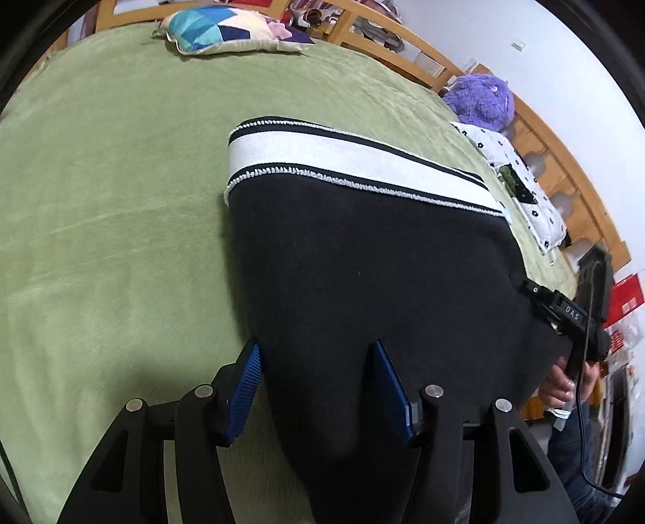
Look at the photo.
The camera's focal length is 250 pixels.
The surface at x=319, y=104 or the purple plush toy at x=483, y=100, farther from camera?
The purple plush toy at x=483, y=100
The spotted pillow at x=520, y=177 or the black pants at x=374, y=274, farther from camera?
The spotted pillow
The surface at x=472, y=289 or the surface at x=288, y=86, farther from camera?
The surface at x=288, y=86
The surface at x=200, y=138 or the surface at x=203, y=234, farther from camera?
The surface at x=200, y=138
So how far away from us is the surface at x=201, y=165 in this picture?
0.185 metres
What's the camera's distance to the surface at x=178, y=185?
0.166 metres
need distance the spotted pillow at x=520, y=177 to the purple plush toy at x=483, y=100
0.438 metres
